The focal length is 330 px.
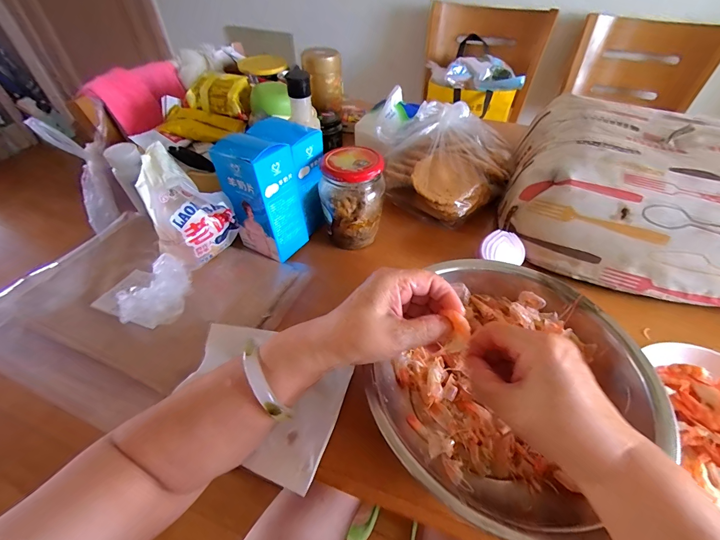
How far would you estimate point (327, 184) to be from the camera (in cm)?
44.5

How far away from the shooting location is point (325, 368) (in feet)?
0.885

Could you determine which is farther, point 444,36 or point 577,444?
point 444,36

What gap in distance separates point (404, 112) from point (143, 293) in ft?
1.790

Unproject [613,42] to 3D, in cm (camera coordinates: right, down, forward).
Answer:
(74.9, -67.0, 97.1)

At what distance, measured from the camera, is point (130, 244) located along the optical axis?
497mm

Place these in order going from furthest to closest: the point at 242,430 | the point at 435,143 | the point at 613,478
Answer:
the point at 435,143, the point at 242,430, the point at 613,478

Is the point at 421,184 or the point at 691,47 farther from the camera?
the point at 691,47

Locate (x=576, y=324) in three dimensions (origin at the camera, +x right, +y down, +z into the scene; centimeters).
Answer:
(23.3, 5.9, 35.4)

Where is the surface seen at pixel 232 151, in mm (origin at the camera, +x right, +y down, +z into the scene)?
(-150, -140, 387)

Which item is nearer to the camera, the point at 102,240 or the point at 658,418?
the point at 658,418

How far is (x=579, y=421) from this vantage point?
0.205 meters

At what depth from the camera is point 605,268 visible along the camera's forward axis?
17.14 inches

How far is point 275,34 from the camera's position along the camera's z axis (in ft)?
4.685

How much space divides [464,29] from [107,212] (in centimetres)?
119.1

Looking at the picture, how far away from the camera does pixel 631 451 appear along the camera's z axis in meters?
0.194

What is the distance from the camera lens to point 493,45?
1140 mm

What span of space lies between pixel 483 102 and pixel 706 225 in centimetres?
83.7

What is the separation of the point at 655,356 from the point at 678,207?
187 mm

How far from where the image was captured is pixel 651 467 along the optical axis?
0.616 feet

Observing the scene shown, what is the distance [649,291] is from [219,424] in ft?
1.738

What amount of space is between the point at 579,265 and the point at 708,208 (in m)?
0.148

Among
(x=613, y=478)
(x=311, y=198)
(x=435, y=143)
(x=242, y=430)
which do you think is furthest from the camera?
(x=435, y=143)
